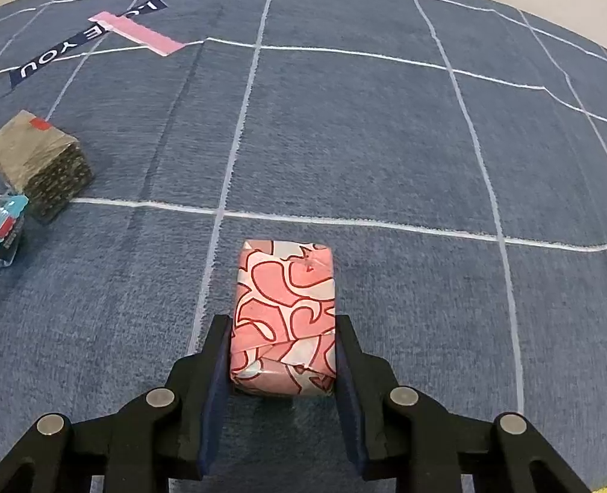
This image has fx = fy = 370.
The blue grid-lined cloth located at x=463, y=156 or point x=454, y=244, which one's closer?
[A] the blue grid-lined cloth located at x=463, y=156
[B] point x=454, y=244
=> B
Point x=147, y=424 or the grey speckled foil block located at x=39, y=162, which one's closer?
[A] the grey speckled foil block located at x=39, y=162
[B] point x=147, y=424
=> B
Point x=287, y=307 or point x=357, y=17, which one's closer?
[A] point x=357, y=17
[B] point x=287, y=307
=> B
Point x=401, y=182 or point x=274, y=488, which one's closer?
[A] point x=401, y=182
[B] point x=274, y=488
=> B
distance camera point x=177, y=350
[A] 0.063 metres
[B] 0.123 metres
=> B
How far are the blue grid-lined cloth located at x=463, y=156 and the grey speckled foil block located at x=39, y=162 from each other?
[A] 0.200 metres
[B] 0.434 metres
=> A
